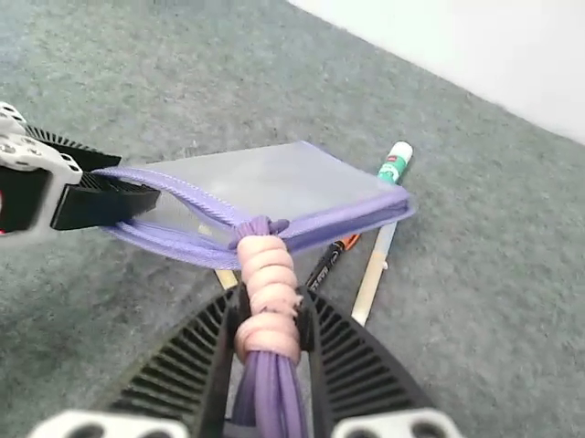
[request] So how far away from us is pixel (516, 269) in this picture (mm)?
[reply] around 362 mm
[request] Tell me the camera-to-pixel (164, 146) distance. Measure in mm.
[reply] around 379 mm
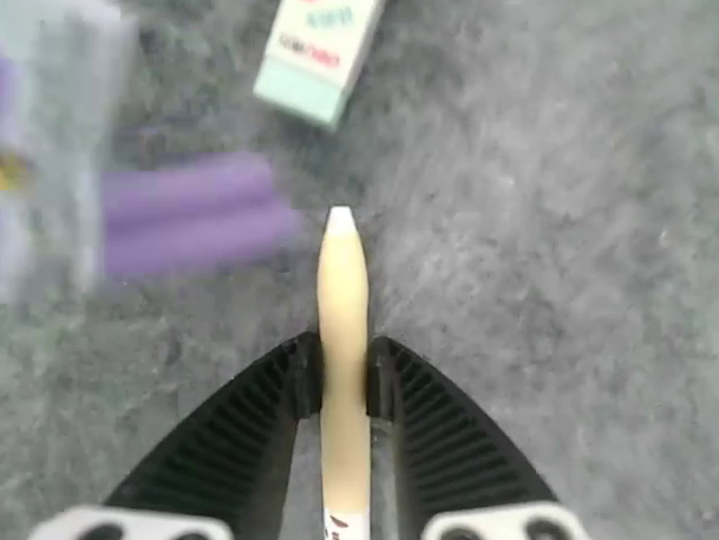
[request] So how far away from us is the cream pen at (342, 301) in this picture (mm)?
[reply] around 117 mm
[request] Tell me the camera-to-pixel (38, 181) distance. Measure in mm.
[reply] around 121 mm
